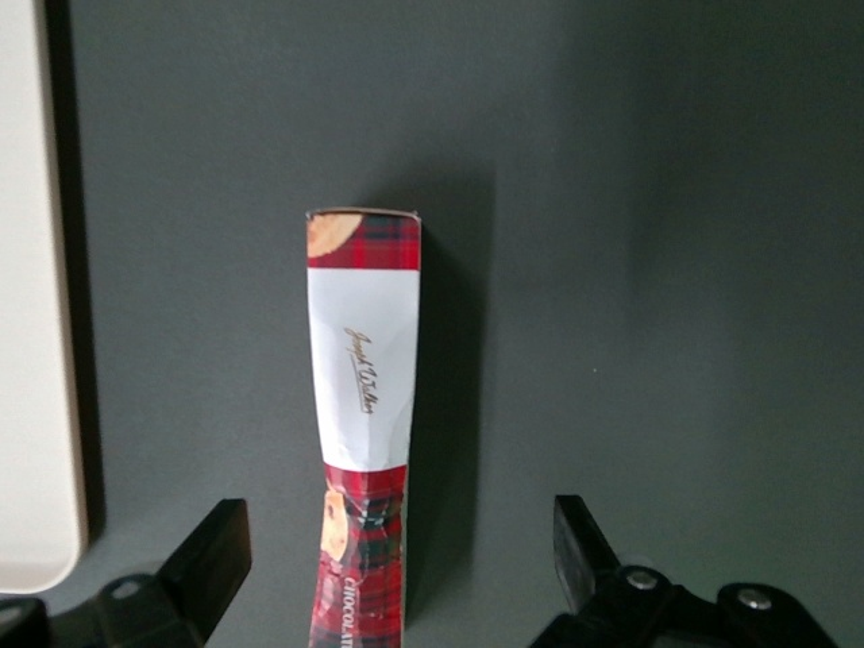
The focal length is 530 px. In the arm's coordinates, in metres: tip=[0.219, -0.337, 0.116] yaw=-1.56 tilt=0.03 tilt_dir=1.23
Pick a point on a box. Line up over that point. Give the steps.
Box: pixel (363, 446)
Spot straight below the gripper: (405, 458)
Gap right in the image ≈ -0.014 m
Gap up in the image ≈ 0.007 m
Image right, in the arm's axes = (cos(yaw), sin(yaw)) = (cos(-1.56), sin(-1.56)) = (0.011, -1.000)
Image up, in the arm's axes = (-sin(yaw), cos(yaw)) = (1.000, 0.011)
Move = gap right * image right + gap up * image up = -0.014 * (0.011, -1.000) + 0.007 * (1.000, 0.011) = (0.007, 0.014) m
New position = tip + move = (0.219, -0.337) + (0.007, 0.014) = (0.226, -0.323) m
Distance to move = sqrt(0.007^2 + 0.014^2) = 0.016 m
Lined up already (within 0.02 m)? 0.016 < 0.02, so yes
